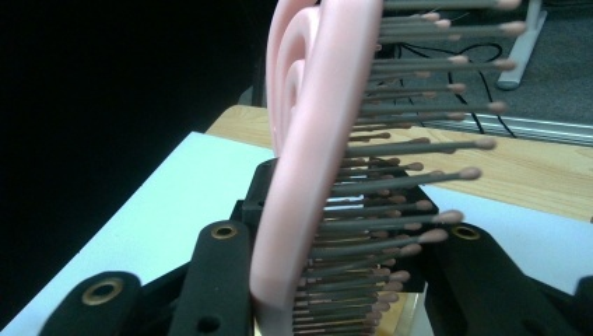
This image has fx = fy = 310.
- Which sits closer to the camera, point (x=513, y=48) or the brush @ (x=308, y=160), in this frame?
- Pretty sure it's the brush @ (x=308, y=160).
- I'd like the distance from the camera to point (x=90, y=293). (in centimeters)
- Roughly 5.6 cm from the viewpoint.
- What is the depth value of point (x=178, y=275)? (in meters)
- Close to 0.068 m.
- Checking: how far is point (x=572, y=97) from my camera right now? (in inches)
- 39.1 in, roughly.
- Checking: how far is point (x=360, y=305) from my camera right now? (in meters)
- Its depth is about 0.079 m.
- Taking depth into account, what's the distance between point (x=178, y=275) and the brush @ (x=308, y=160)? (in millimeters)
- Roughly 41 mm in a straight line.
